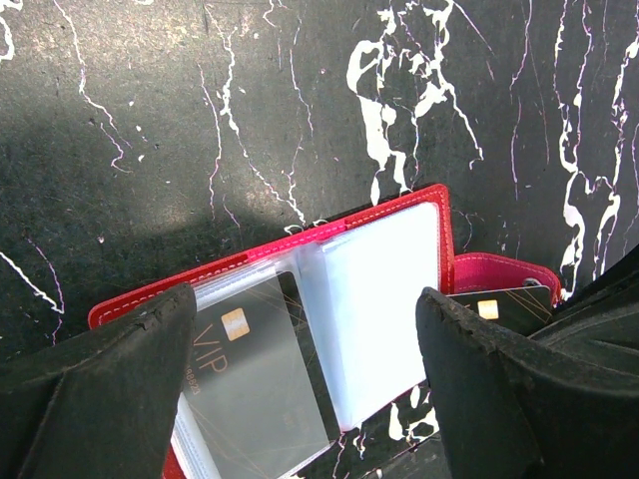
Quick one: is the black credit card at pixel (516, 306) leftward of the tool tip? No
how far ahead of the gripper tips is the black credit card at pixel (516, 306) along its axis 24 mm
